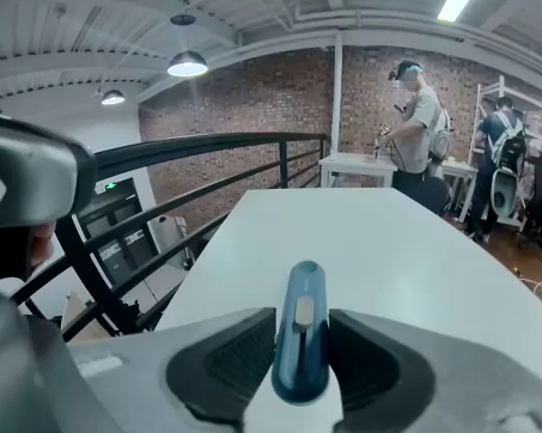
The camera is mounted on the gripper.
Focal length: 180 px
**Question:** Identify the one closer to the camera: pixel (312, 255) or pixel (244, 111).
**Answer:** pixel (312, 255)

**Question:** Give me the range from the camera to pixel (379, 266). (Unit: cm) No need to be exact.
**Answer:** 27 centimetres

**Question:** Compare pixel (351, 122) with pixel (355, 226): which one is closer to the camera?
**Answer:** pixel (355, 226)

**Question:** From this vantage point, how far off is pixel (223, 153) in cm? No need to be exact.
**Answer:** 363 centimetres

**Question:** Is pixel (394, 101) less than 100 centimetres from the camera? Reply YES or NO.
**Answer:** NO

